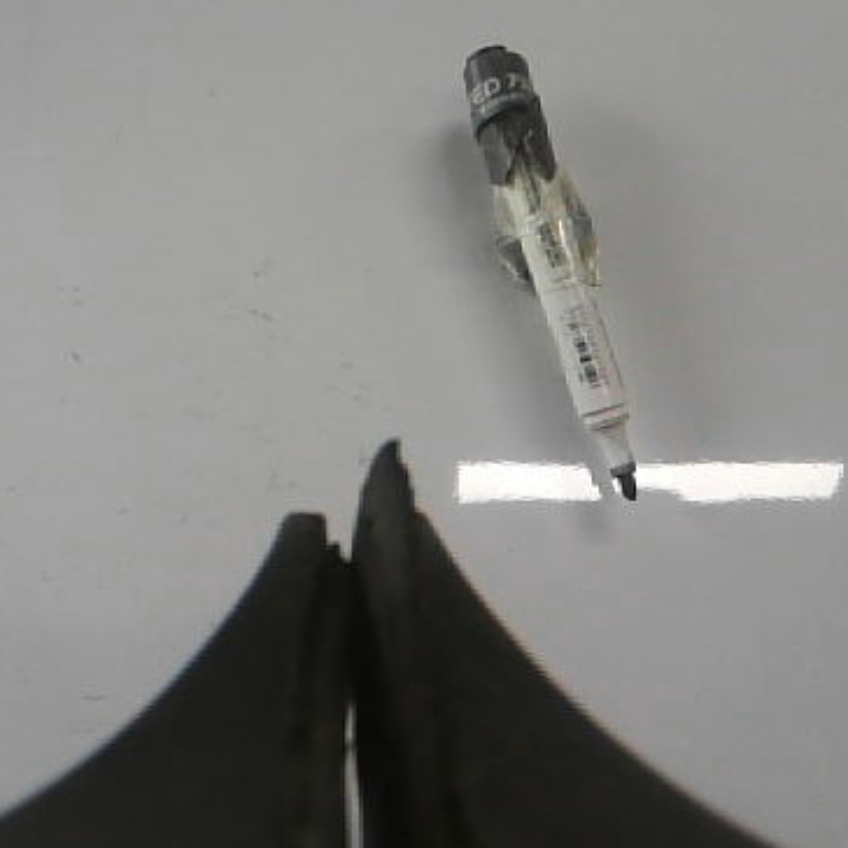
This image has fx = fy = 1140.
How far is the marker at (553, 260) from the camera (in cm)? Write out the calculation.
Real span ~ 13.6 cm
Edge pixels: (483, 50), (633, 499)
Apparent span = sqrt((633 - 483)**2 + (499 - 50)**2) = 473 px
Distance = focal length * real span / apparent span = 1140 * 13.6 / 473 = 32.8 cm
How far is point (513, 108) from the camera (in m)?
0.328
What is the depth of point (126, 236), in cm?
35.5
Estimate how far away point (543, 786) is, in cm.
7.1
